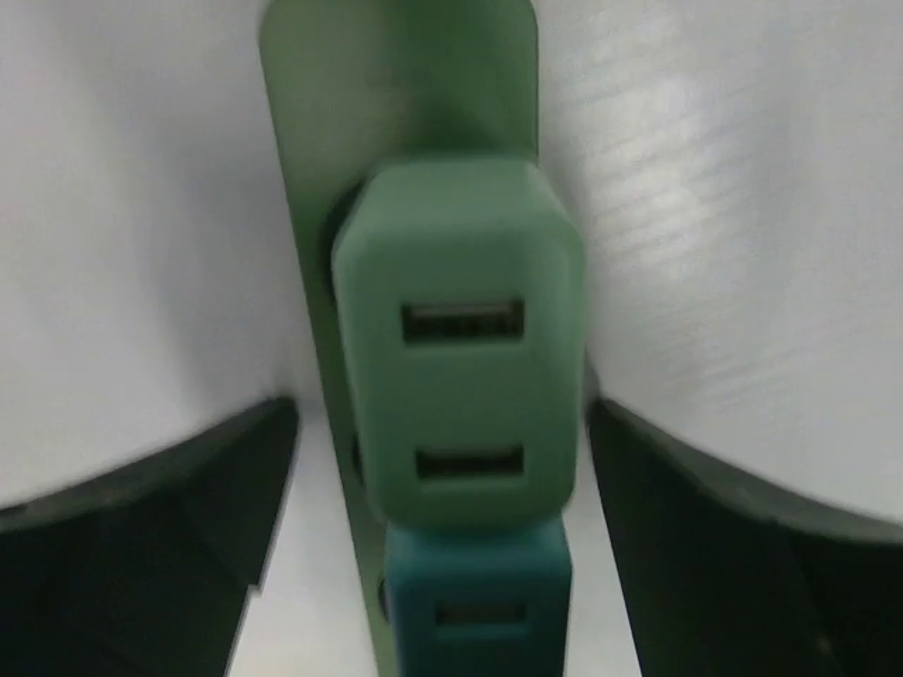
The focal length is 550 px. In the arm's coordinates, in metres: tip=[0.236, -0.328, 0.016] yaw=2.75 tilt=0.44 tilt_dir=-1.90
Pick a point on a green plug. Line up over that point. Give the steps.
Green plug: at (459, 339)
Spot straight below the gripper: (440, 403)
Offset right in the image ≈ 0.008 m
Offset up in the image ≈ 0.054 m
Image right, in the arm's axes = (cos(yaw), sin(yaw)) = (cos(2.75), sin(2.75)) = (-0.924, 0.382)
Image up, in the arm's axes = (-sin(yaw), cos(yaw)) = (-0.382, -0.924)
Move = offset right × image right + offset up × image up = 0.008 × (-0.924, 0.382) + 0.054 × (-0.382, -0.924) = (-0.028, -0.047) m
Target = tip + move = (0.236, -0.328) + (-0.028, -0.047) = (0.208, -0.375) m
Distance to move = √((-0.028)² + (-0.047)²) = 0.055 m
Already lined up (within 0.02 m)? 0.055 ≥ 0.02, so no
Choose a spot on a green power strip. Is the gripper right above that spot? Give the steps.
Green power strip: at (402, 85)
Spot straight below the gripper: (440, 403)
Offset right in the image ≈ -0.003 m
Offset up in the image ≈ 0.079 m
Image right, in the arm's axes = (cos(yaw), sin(yaw)) = (cos(2.75), sin(2.75)) = (-0.924, 0.382)
Image up, in the arm's axes = (-sin(yaw), cos(yaw)) = (-0.382, -0.924)
Move = offset right × image right + offset up × image up = -0.003 × (-0.924, 0.382) + 0.079 × (-0.382, -0.924) = (-0.027, -0.074) m
Target = tip + move = (0.236, -0.328) + (-0.027, -0.074) = (0.209, -0.402) m
Distance to move = √((-0.027)² + (-0.074)²) = 0.079 m
Lined up (within 0.02 m)? 0.079 ≥ 0.02, so no
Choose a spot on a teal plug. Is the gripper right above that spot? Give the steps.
Teal plug: at (473, 607)
Spot straight below the gripper: (440, 403)
Offset right in the image ≈ 0.010 m
Offset up in the image ≈ 0.014 m, after correcting for the viewing angle (in raw pixels, the point is below the landing spot)
Image right, in the arm's axes = (cos(yaw), sin(yaw)) = (cos(2.75), sin(2.75)) = (-0.924, 0.382)
Image up, in the arm's axes = (-sin(yaw), cos(yaw)) = (-0.382, -0.924)
Move = offset right × image right + offset up × image up = 0.010 × (-0.924, 0.382) + 0.014 × (-0.382, -0.924) = (-0.015, -0.009) m
Target = tip + move = (0.236, -0.328) + (-0.015, -0.009) = (0.221, -0.337) m
Distance to move = √((-0.015)² + (-0.009)²) = 0.017 m
Lined up (within 0.02 m)? 0.017 < 0.02, so yes
